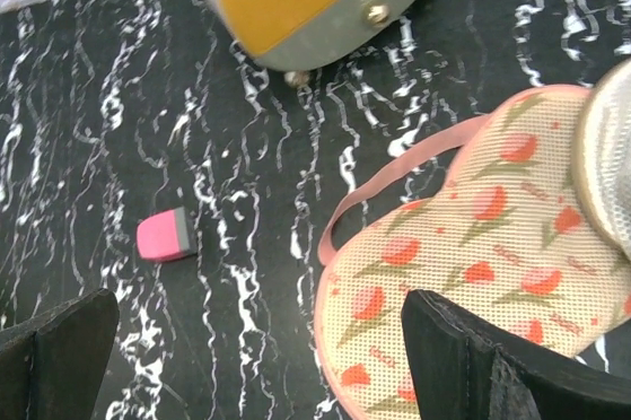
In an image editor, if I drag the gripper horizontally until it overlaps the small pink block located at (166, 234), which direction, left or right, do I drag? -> left
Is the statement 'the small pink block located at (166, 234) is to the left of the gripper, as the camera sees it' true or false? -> true
